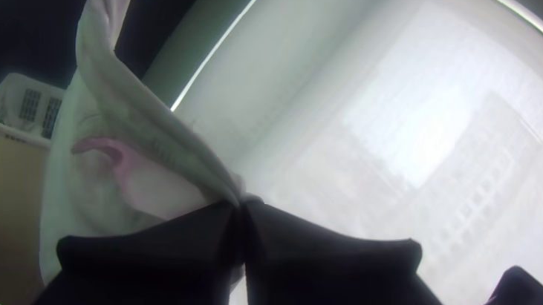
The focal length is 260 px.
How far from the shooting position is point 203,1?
127.2cm

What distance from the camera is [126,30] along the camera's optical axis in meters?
1.214

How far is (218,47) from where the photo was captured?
109.2 centimetres

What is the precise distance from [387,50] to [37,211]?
102.6 centimetres

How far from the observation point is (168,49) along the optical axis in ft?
4.503

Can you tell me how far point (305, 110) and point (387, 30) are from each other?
368 millimetres

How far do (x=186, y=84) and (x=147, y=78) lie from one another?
508 mm

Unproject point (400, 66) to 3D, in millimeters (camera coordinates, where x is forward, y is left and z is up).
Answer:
(628, -370, 234)

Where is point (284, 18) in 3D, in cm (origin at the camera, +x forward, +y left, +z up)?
(89.6, -6.3, 52.0)

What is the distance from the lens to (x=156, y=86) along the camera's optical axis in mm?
1350

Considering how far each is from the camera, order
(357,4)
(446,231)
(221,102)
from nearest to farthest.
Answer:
(446,231), (357,4), (221,102)

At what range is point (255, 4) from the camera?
3.315 ft

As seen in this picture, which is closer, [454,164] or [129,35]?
[454,164]

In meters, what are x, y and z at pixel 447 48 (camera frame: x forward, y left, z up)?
(0.541, -0.501, 0.273)

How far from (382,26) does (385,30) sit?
18 millimetres

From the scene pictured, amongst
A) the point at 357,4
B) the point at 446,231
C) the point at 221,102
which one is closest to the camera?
the point at 446,231

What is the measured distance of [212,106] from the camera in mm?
1025

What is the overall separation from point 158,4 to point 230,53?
0.694 m

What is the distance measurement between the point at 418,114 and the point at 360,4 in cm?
42.1

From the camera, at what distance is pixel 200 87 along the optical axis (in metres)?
1.096

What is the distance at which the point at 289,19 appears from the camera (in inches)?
34.69

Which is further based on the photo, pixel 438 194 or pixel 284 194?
pixel 284 194

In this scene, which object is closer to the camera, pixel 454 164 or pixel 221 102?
pixel 454 164
